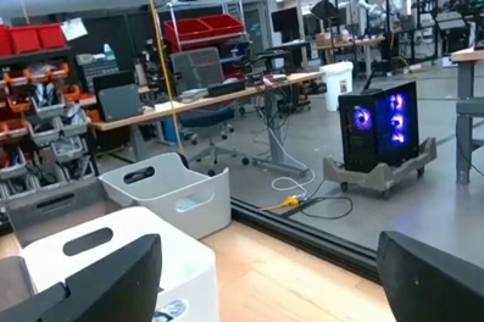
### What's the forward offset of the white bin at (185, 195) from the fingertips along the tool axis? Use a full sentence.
The gripper's remaining advance to be level with the white bin at (185, 195) is 381 mm.

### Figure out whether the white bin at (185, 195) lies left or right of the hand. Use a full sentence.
Compared with the jaws, the white bin at (185, 195) is off to the left.

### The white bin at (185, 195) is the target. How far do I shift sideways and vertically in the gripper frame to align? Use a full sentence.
The in-plane displacement from the gripper axis to the white bin at (185, 195) amounts to 70 mm left and 147 mm down.

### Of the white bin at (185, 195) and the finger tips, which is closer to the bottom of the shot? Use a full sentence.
The finger tips are nearer the bottom of the shot than the white bin at (185, 195).

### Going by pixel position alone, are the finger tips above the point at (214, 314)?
Yes.

